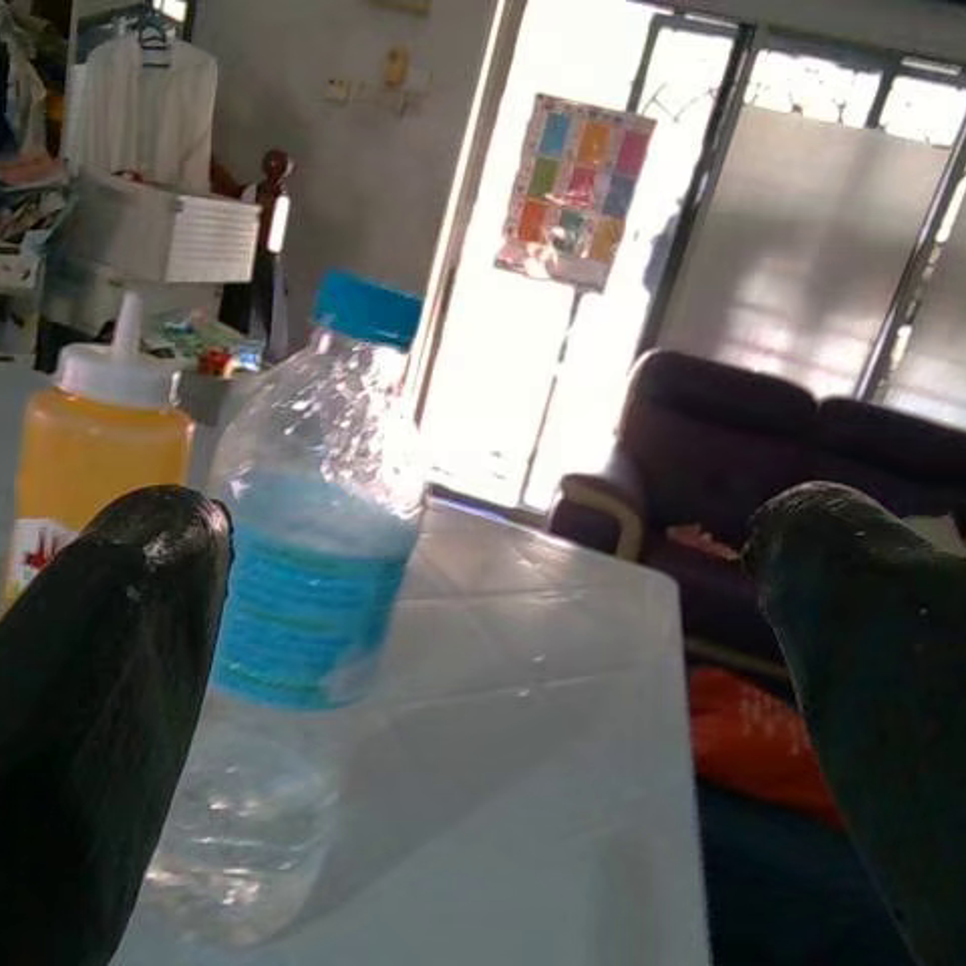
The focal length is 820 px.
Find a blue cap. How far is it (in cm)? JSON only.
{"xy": [363, 310], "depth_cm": 23.2}
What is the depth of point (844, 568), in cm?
8.1
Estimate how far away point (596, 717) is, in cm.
43.3
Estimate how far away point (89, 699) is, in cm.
6.0
